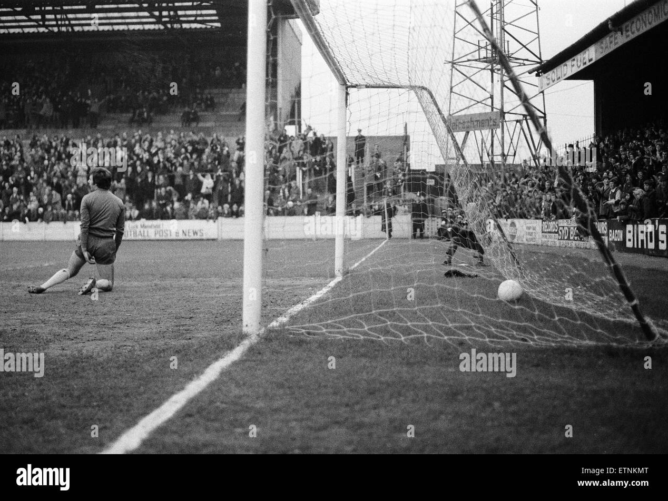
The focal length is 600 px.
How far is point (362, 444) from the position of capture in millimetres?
2696

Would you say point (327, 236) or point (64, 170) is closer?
point (327, 236)

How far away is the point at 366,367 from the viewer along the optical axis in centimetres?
401

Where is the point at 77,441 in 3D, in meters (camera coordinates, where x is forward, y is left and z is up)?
(2.81, 1.21, -0.90)

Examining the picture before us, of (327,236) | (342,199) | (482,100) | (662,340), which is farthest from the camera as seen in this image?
(327,236)

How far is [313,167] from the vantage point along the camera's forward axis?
1081 centimetres

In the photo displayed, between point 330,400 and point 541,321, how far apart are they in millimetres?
2933

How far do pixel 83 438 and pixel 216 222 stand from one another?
25.0 m

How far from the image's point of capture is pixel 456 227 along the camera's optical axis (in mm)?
10936

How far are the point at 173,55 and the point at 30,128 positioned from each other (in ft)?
31.3

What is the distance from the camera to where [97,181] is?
8.01 metres

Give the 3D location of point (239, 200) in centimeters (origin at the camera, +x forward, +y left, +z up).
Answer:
(2760, 436, 230)

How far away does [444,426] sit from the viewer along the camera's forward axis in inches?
114

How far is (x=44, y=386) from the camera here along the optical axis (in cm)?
381

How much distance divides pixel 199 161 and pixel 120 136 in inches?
260

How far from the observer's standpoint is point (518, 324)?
5297 mm

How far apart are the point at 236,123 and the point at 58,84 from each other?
38.3ft

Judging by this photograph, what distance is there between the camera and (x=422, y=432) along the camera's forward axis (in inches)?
111

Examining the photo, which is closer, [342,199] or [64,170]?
[342,199]

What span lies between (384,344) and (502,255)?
4.84 metres

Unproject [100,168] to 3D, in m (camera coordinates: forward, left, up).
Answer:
(7.89, 3.09, 1.09)
